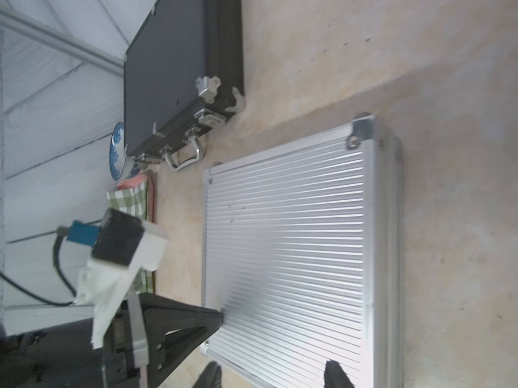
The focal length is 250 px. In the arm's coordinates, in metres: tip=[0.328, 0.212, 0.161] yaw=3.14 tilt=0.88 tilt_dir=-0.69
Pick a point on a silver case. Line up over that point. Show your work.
Silver case: at (302, 208)
Where the gripper would land: (371, 310)
Offset right in the picture: about -0.053 m
Offset up in the picture: about 0.064 m
Picture right, in the arm's axes = (cos(yaw), sin(yaw)) = (cos(3.14), sin(3.14)) = (-1.000, 0.002)
Picture up, in the arm's axes = (-sin(yaw), cos(yaw)) = (-0.002, -1.000)
Move = offset right * picture right + offset up * picture up = -0.053 * (-1.000, 0.002) + 0.064 * (-0.002, -1.000) = (0.053, -0.064) m
Goal = tip + move = (0.328, 0.212) + (0.053, -0.064) = (0.381, 0.148) m
Length of the move = sqrt(0.053^2 + (-0.064)^2) = 0.083 m
Lined up already (within 0.02 m)? 0.083 >= 0.02, so no
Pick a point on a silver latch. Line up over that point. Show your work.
Silver latch: at (207, 84)
Where the gripper would land: (371, 310)
Offset right in the picture: about -0.192 m
Offset up in the picture: about 0.210 m
Picture right, in the arm's axes = (cos(yaw), sin(yaw)) = (cos(3.14), sin(3.14)) = (-1.000, 0.002)
Picture up, in the arm's axes = (-sin(yaw), cos(yaw)) = (-0.002, -1.000)
Move = offset right * picture right + offset up * picture up = -0.192 * (-1.000, 0.002) + 0.210 * (-0.002, -1.000) = (0.192, -0.210) m
Goal = tip + move = (0.328, 0.212) + (0.192, -0.210) = (0.520, 0.002) m
Length of the move = sqrt(0.192^2 + (-0.210)^2) = 0.285 m
Lined up already (within 0.02 m)? 0.285 >= 0.02, so no
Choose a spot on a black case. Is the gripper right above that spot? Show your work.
Black case: at (187, 42)
Where the gripper would land: (371, 310)
Offset right in the picture: about -0.231 m
Offset up in the picture: about 0.275 m
Picture right, in the arm's axes = (cos(yaw), sin(yaw)) = (cos(3.14), sin(3.14)) = (-1.000, 0.002)
Picture up, in the arm's axes = (-sin(yaw), cos(yaw)) = (-0.002, -1.000)
Move = offset right * picture right + offset up * picture up = -0.231 * (-1.000, 0.002) + 0.275 * (-0.002, -1.000) = (0.230, -0.275) m
Goal = tip + move = (0.328, 0.212) + (0.230, -0.275) = (0.558, -0.063) m
Length of the move = sqrt(0.230^2 + (-0.275)^2) = 0.359 m
Lined up (within 0.02 m)? 0.359 >= 0.02, so no
